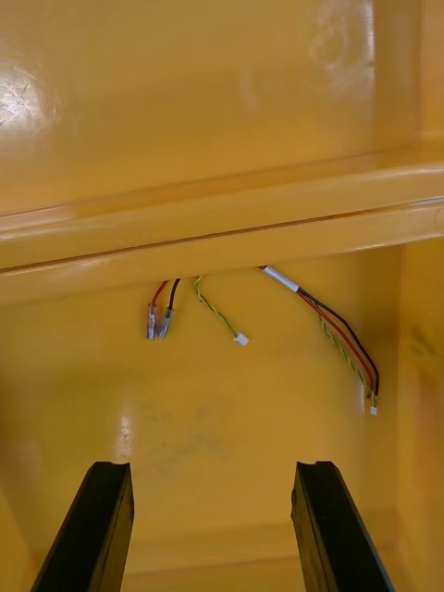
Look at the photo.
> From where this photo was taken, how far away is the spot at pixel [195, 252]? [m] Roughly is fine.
0.15
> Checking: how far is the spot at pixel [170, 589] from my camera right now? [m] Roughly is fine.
0.30
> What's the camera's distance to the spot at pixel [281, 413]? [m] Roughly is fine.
0.25
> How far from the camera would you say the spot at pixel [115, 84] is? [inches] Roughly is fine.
7
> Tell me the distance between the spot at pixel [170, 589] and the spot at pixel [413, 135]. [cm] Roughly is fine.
37
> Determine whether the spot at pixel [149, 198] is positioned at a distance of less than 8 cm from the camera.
no
